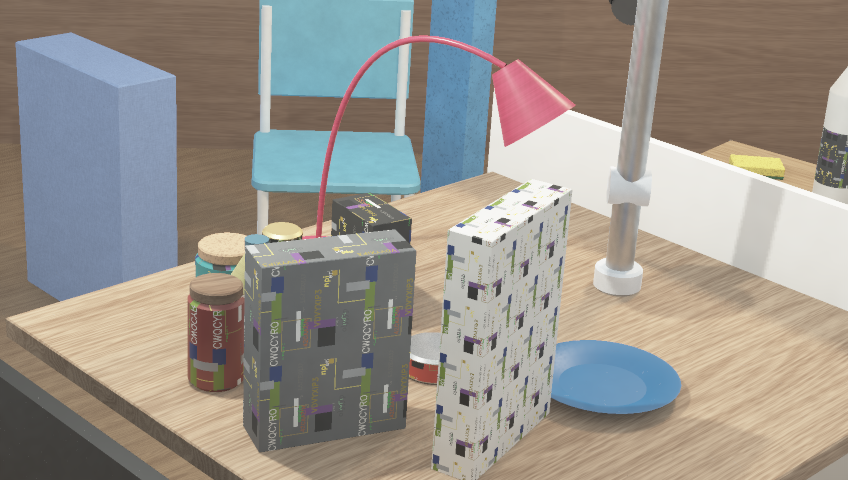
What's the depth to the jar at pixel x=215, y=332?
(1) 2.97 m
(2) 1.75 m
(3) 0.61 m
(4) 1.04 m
2
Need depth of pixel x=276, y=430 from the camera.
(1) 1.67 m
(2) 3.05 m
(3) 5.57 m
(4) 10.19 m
1
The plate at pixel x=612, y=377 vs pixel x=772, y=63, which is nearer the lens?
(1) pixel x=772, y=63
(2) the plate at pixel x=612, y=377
2
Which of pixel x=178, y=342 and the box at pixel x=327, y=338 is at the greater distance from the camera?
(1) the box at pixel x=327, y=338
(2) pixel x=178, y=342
2
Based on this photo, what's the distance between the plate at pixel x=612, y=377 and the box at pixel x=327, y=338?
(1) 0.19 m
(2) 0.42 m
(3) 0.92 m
2
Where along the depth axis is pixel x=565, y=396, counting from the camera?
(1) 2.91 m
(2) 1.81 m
2
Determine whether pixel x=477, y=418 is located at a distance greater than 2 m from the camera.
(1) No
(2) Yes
1
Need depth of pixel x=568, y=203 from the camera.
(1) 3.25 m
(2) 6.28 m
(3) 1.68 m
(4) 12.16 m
3
